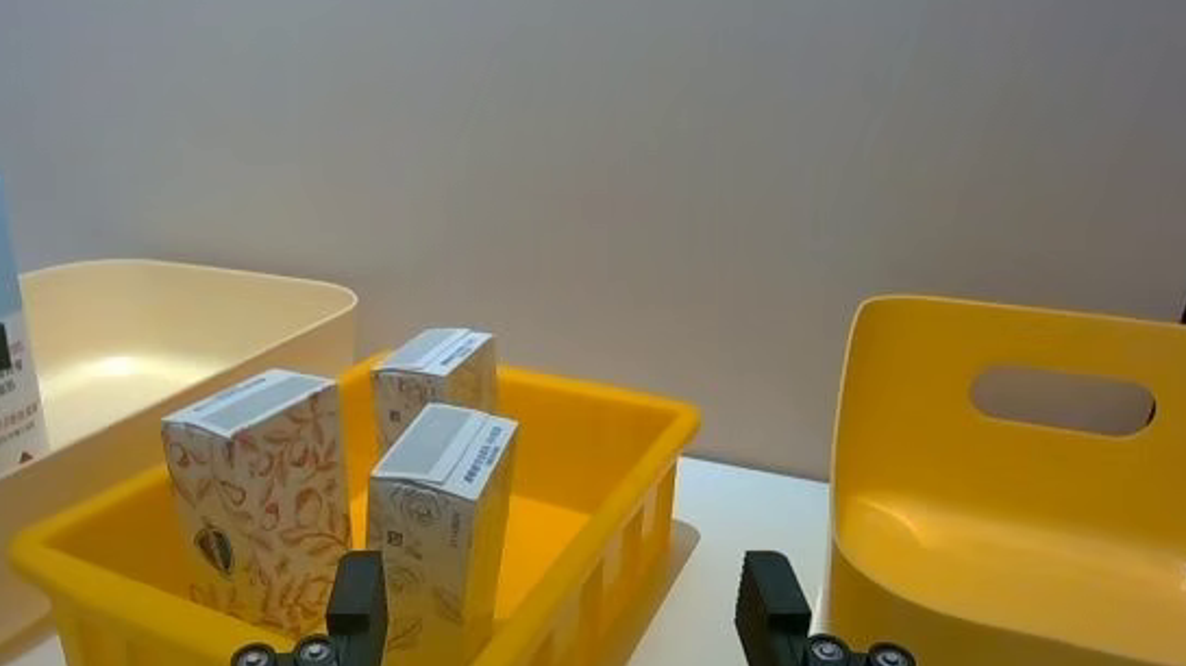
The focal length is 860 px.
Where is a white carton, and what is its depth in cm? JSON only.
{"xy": [255, 453], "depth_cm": 30.5}
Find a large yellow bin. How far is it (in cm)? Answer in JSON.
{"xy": [1028, 556], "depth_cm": 43.0}
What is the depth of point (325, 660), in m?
0.149
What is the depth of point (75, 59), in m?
0.604
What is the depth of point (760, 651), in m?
0.161
